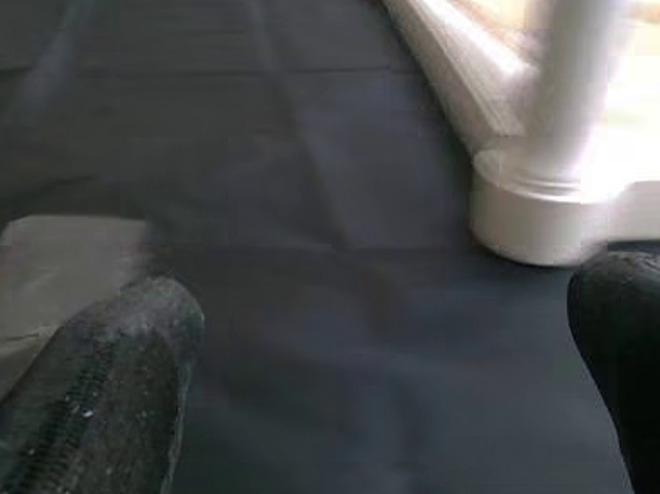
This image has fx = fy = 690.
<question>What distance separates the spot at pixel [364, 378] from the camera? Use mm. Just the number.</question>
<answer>256</answer>
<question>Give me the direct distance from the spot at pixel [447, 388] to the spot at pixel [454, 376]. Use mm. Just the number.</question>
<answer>7</answer>
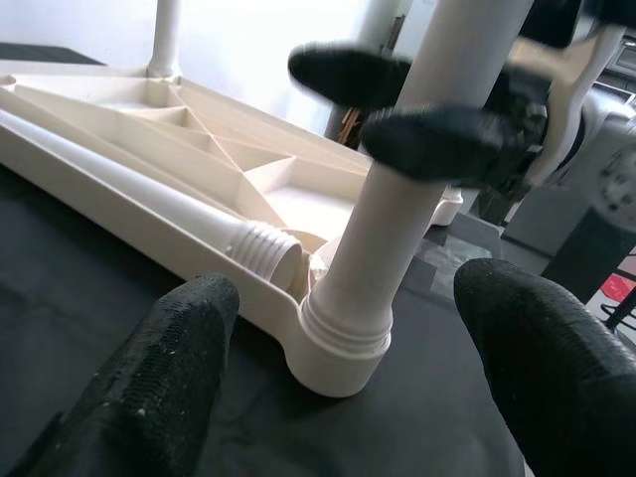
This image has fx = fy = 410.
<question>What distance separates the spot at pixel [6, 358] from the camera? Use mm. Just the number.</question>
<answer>188</answer>
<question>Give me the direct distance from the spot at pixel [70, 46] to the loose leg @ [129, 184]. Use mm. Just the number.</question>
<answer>661</answer>
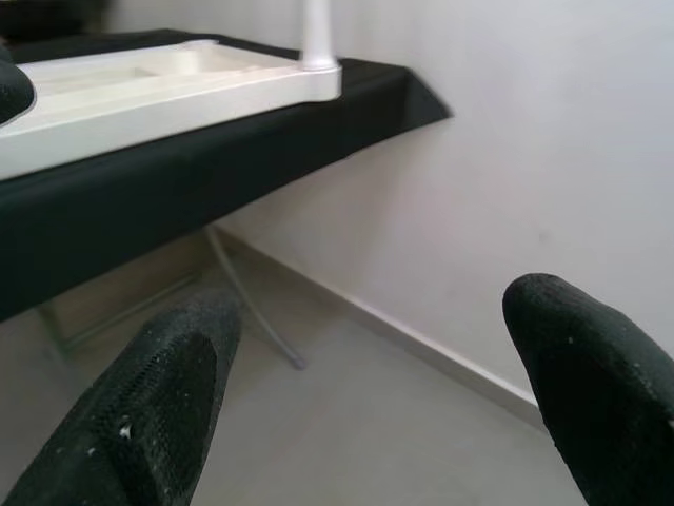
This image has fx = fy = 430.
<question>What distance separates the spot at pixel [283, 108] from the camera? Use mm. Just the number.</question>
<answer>565</answer>
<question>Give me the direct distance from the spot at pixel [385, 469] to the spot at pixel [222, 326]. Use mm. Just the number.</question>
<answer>883</answer>
